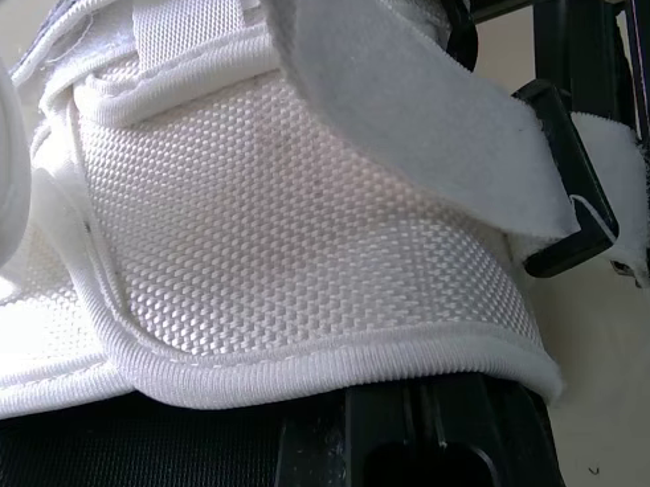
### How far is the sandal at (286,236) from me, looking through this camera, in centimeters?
Its depth is about 6.8 cm.

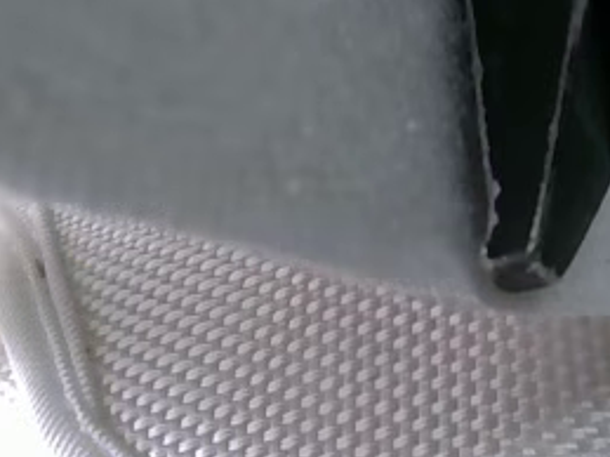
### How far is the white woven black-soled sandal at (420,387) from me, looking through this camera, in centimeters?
Its depth is about 7.1 cm.

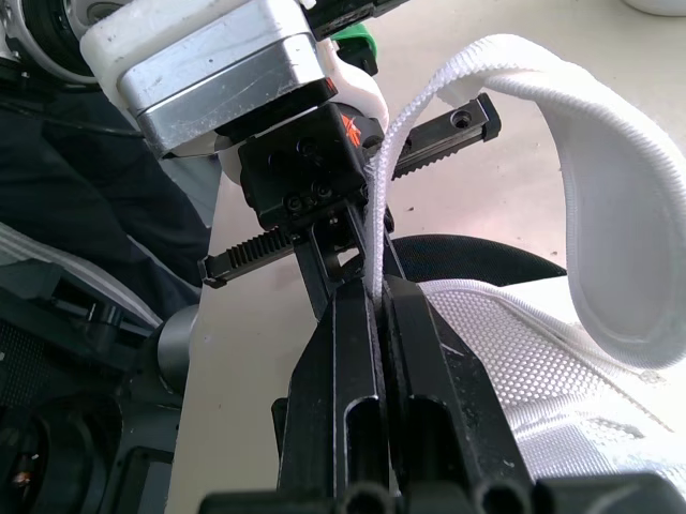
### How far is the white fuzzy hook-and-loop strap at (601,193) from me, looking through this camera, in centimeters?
Its depth is about 8.0 cm.

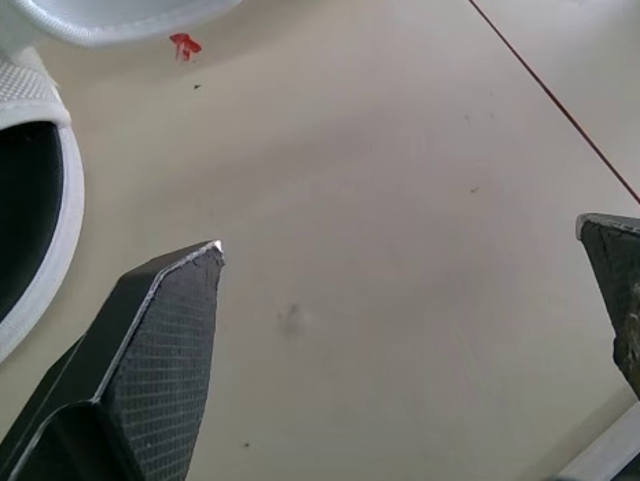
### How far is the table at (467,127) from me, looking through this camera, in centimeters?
Its depth is about 22.3 cm.

